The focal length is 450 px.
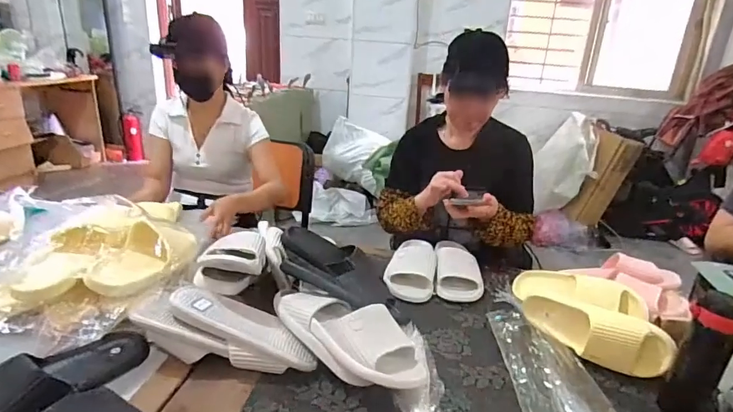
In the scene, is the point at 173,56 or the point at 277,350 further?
the point at 173,56

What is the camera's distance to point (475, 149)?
129.4cm

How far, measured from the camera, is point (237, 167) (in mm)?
1535

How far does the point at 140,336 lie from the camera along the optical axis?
748mm

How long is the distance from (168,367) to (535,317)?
2.259ft

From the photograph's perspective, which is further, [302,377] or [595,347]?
[595,347]

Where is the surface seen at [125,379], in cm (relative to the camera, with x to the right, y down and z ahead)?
(-36.4, 26.2, 67.8)

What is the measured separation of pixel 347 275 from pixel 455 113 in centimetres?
56.7

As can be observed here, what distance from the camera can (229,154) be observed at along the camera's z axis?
1509 mm

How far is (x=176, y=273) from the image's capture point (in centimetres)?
86.2

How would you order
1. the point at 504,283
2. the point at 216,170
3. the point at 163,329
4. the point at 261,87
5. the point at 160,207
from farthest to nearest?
the point at 261,87
the point at 216,170
the point at 160,207
the point at 504,283
the point at 163,329

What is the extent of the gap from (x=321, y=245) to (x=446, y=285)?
0.986ft

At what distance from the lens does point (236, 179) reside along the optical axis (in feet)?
5.111

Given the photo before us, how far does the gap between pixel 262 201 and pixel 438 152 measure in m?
0.546

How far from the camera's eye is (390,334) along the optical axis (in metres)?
0.715

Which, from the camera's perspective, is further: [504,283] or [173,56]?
[173,56]

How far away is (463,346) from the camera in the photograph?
0.835 metres

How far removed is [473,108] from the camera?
117.7 cm

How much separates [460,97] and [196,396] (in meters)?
0.888

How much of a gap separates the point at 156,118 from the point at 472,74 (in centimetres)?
100.1

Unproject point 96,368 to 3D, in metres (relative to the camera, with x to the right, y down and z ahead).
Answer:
(-0.395, 0.238, 0.658)

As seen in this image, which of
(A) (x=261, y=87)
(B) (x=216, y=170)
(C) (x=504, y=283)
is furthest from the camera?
(A) (x=261, y=87)

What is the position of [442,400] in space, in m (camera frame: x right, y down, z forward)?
(0.121, 0.309, 0.698)
